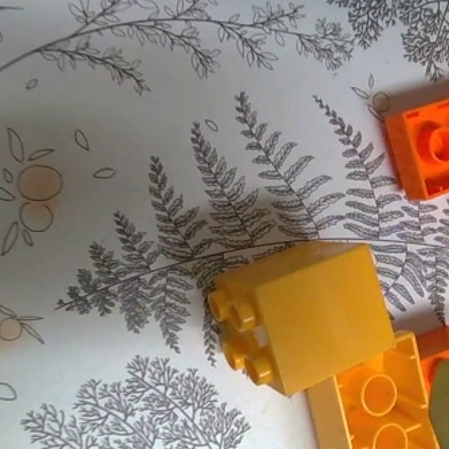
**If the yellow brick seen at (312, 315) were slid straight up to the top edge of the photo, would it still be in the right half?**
Yes

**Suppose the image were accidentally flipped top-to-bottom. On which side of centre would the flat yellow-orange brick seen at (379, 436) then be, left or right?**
Right

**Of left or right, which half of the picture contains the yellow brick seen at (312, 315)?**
Right

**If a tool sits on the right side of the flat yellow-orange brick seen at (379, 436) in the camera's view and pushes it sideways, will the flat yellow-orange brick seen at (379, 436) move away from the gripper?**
No

